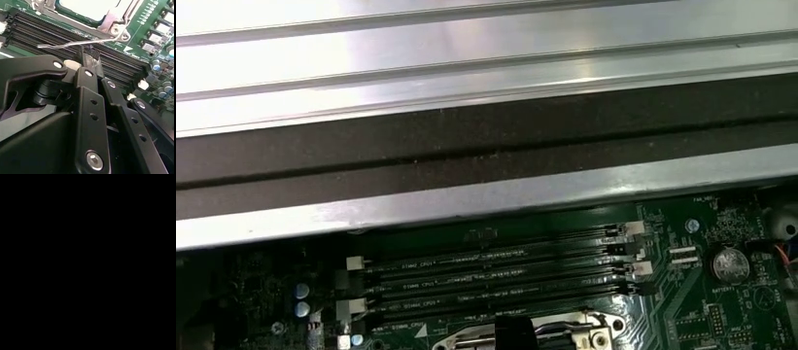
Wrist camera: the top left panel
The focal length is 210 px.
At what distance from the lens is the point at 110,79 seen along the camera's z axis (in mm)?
220

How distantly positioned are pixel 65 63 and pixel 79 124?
6.0cm

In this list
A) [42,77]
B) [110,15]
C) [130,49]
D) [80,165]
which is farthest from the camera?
[130,49]

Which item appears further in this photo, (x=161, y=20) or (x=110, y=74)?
(x=110, y=74)

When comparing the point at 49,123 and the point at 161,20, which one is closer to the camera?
the point at 49,123

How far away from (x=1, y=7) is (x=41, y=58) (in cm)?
10.1

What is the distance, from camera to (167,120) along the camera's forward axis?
241 mm

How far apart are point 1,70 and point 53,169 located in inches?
1.85

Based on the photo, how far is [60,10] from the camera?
172 mm

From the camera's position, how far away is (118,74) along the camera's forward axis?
8.47 inches

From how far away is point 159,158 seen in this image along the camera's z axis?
0.08 m

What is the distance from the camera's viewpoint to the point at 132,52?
0.657 ft

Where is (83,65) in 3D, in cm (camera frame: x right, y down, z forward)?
(-0.3, -1.4, 13.5)

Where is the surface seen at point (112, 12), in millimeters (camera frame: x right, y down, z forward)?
(20, -60, 167)

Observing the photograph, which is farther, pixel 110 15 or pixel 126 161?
pixel 110 15

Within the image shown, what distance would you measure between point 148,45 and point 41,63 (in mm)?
114

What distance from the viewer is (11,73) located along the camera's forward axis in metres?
0.09

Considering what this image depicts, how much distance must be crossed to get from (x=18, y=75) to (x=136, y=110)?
6.6 cm

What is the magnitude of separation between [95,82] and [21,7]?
10.9 cm

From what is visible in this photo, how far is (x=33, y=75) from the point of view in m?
0.10

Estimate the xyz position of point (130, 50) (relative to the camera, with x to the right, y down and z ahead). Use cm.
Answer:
(4.1, -3.5, 19.8)

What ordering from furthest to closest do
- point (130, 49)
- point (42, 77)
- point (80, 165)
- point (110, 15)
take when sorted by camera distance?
point (130, 49)
point (110, 15)
point (42, 77)
point (80, 165)

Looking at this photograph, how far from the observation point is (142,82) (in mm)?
201
